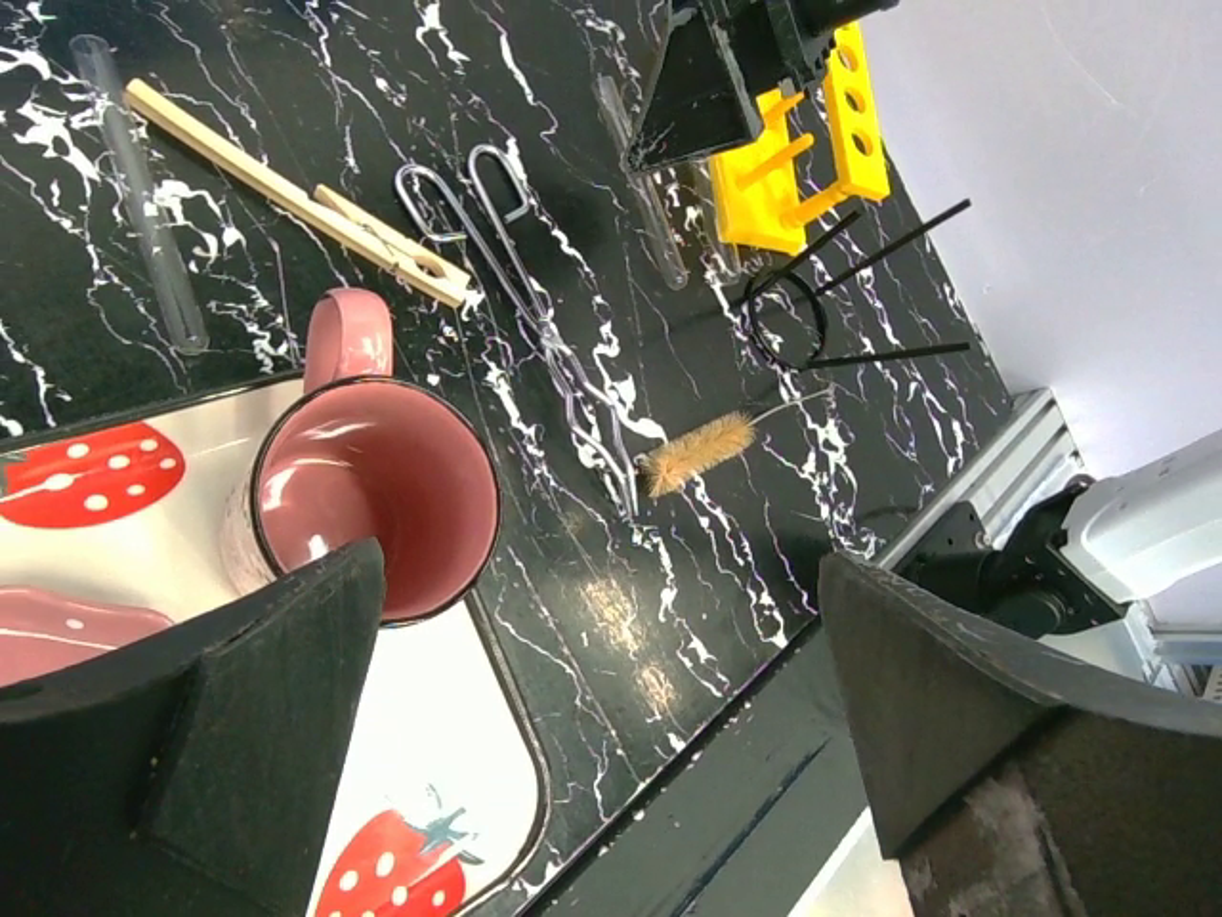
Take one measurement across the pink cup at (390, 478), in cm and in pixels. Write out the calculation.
True span ≈ 8.4 cm
Opposite edges: (273, 427), (497, 525)
Apparent span = √((497 − 273)² + (525 − 427)²) = 244 px
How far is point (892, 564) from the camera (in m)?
0.569
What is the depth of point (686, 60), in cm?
34.4
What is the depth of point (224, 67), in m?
0.372
